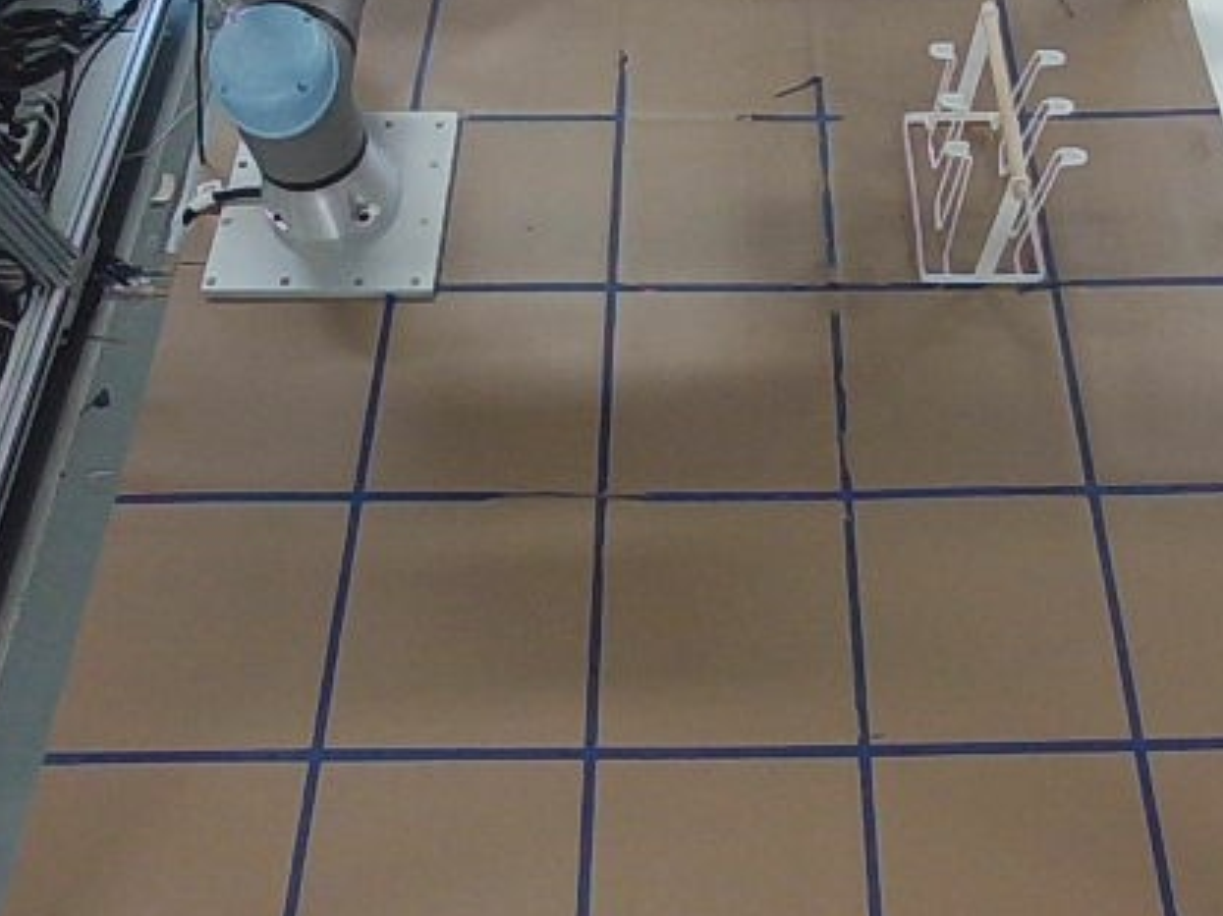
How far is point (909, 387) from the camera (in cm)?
111.7
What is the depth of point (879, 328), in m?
1.15
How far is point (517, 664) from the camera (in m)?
0.98
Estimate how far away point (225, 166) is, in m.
1.25
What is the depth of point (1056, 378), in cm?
112.0
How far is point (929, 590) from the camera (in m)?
1.01
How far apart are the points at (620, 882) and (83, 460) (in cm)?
150.3
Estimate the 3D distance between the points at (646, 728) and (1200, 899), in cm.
47.4
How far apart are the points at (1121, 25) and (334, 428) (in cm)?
105.0
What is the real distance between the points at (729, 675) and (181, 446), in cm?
59.2
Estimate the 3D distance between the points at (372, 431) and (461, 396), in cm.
9.3
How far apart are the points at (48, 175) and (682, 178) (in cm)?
146.6
